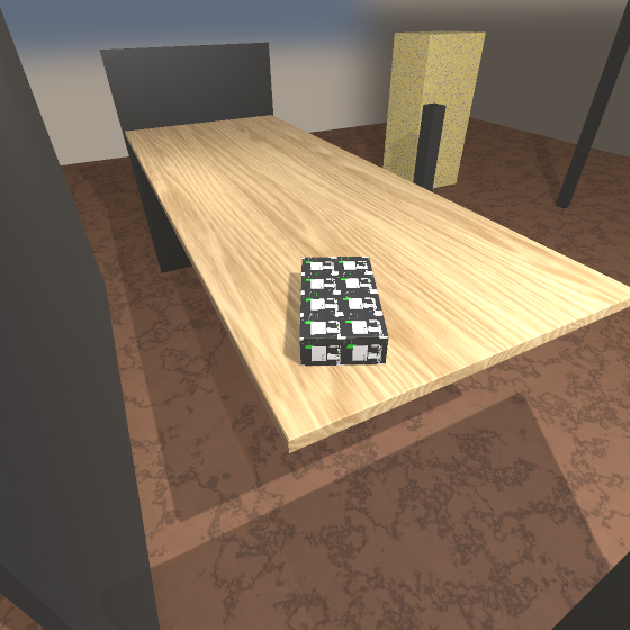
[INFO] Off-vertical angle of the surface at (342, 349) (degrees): 0 degrees
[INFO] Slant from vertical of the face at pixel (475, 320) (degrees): 90 degrees
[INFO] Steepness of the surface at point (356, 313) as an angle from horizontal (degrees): 0 degrees
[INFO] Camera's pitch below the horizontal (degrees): 37 degrees
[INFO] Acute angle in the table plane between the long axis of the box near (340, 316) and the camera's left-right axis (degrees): 89 degrees
